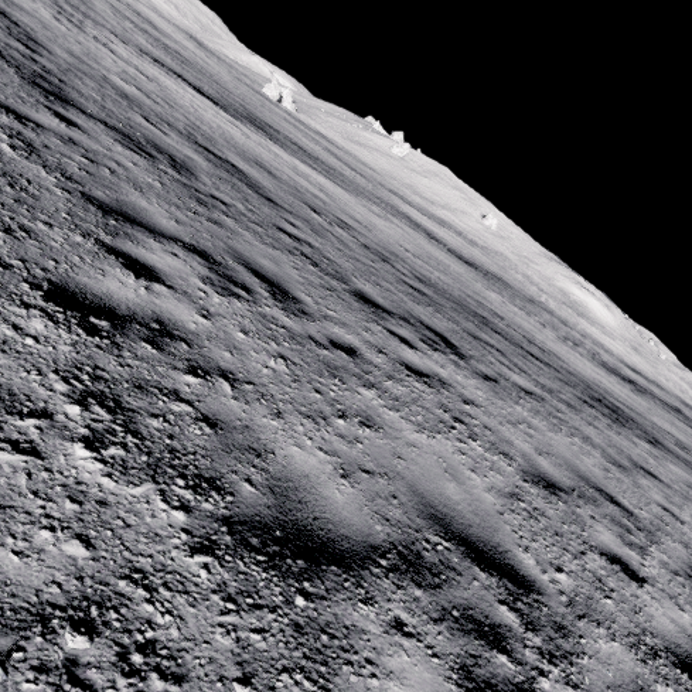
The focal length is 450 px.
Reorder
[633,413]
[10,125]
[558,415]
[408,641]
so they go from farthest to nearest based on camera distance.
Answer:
[633,413], [558,415], [10,125], [408,641]

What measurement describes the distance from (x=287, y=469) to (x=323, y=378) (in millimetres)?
1536

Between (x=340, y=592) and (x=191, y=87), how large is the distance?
1019 inches

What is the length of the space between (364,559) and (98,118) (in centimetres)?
836

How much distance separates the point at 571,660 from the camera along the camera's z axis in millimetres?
3006

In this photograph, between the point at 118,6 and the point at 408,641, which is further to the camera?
the point at 118,6

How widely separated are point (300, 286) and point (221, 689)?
524cm

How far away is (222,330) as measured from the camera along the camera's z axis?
13.7 ft

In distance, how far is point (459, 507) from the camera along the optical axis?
12.7 feet

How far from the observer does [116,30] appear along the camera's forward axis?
2459 centimetres

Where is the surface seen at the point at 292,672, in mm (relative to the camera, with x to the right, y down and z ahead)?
(-217, 1380, 1955)

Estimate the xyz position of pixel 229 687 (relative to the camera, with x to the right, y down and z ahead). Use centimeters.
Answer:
(-43, 130, 179)

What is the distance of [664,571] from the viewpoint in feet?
17.3

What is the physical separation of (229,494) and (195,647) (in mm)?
836

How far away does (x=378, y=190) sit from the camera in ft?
150

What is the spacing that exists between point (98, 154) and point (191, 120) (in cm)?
850

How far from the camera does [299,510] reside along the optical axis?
110 inches

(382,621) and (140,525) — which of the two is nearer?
(140,525)

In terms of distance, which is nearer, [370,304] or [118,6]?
[370,304]

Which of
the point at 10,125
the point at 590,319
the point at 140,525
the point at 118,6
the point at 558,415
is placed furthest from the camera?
the point at 590,319

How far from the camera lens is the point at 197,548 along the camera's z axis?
221 cm

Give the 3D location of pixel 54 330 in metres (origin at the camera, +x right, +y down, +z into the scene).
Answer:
(-1.76, -0.10, 2.94)

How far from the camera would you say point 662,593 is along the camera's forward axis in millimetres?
4706
